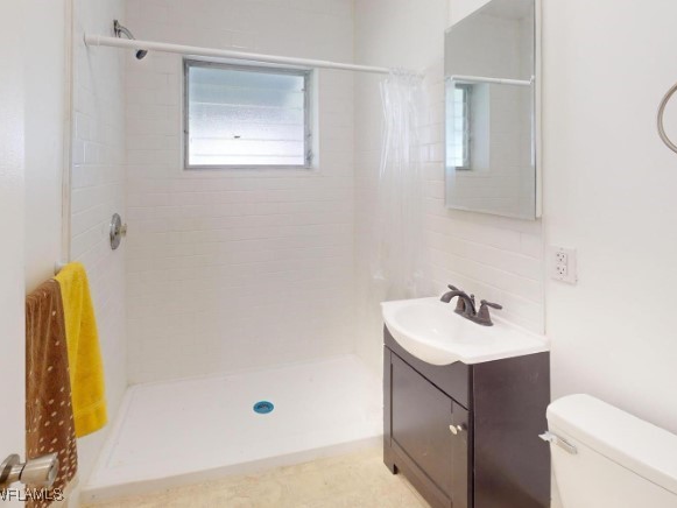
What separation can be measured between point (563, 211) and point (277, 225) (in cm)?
200

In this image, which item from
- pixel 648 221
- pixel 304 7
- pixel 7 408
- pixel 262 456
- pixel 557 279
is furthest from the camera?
pixel 304 7

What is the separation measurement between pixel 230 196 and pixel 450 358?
6.51ft

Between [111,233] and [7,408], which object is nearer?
[7,408]

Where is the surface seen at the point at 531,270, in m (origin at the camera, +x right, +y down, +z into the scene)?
(0.71, 0.06, 1.61)

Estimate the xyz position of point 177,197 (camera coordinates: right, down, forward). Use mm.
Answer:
(-1032, -363, 2843)

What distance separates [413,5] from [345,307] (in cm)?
199

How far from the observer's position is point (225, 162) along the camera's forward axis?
3.02 metres

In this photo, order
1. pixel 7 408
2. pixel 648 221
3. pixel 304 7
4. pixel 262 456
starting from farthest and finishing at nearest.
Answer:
pixel 304 7, pixel 262 456, pixel 648 221, pixel 7 408

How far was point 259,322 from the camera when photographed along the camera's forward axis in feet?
10.2

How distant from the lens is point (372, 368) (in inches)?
118

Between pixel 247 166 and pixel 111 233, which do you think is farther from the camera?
pixel 247 166

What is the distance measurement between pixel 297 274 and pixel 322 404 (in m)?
0.93

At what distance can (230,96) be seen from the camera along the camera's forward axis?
302 centimetres

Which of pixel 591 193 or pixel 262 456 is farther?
pixel 262 456

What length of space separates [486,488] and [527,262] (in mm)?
800

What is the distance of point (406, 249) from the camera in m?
2.24

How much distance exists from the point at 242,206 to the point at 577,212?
2.13m

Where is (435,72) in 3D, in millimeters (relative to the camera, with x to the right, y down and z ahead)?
(474, -888, 2151)

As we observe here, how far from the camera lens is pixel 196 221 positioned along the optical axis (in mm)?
2899

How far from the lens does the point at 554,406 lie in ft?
4.14

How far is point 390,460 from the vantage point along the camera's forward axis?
2.03m

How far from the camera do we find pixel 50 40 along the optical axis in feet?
4.63
